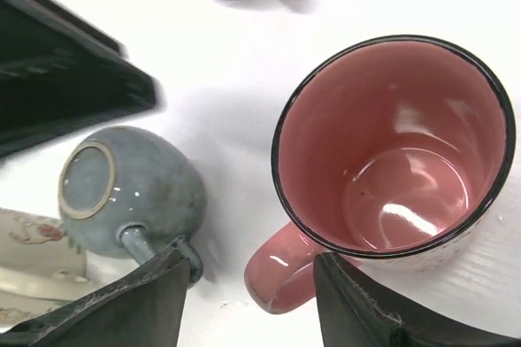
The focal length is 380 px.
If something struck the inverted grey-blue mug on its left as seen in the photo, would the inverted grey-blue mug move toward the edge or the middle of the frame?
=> the middle
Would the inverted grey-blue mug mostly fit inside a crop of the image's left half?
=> yes
